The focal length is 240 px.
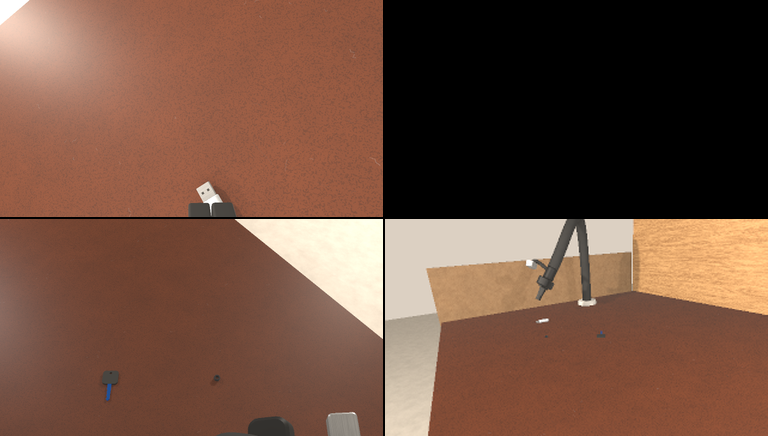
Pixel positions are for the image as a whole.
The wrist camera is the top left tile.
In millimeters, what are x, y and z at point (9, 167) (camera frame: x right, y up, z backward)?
(-206, -66, -268)

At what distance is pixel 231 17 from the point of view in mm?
235

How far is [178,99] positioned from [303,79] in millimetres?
113

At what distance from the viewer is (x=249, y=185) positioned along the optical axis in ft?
0.631

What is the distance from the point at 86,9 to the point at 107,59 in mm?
83

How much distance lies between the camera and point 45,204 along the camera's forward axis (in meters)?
0.242

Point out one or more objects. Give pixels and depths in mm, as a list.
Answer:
- plug (208,194): 193 mm

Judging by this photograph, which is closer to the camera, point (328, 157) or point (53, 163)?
point (328, 157)

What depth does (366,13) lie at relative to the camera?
0.200m

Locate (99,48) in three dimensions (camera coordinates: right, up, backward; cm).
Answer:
(-10.6, 6.9, -27.4)

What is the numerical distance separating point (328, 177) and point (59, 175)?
252 mm

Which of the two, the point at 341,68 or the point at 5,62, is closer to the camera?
the point at 341,68

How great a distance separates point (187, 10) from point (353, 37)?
15.6 centimetres

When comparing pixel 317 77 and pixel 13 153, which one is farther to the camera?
pixel 13 153

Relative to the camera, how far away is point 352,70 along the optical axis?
0.192 m

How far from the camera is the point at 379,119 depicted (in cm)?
17.8

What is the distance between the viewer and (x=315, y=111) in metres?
0.192

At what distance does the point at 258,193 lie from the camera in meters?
0.189
